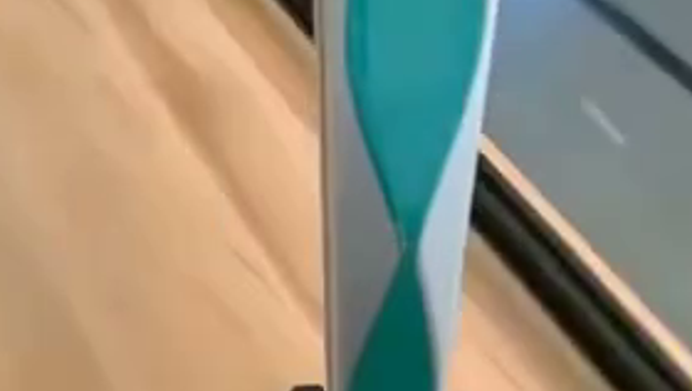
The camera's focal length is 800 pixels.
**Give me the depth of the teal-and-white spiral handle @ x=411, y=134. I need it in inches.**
It's about 2.6 inches away.

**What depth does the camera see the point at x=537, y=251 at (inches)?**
About 14.8 inches from the camera.

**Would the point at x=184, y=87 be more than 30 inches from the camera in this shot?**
no

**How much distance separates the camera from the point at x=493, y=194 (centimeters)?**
It's roughly 39.3 centimeters from the lens.

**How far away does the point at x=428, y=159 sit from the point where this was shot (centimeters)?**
6.6 centimeters.

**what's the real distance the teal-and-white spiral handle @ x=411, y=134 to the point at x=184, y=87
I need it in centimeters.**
Somewhere around 38.6 centimeters.

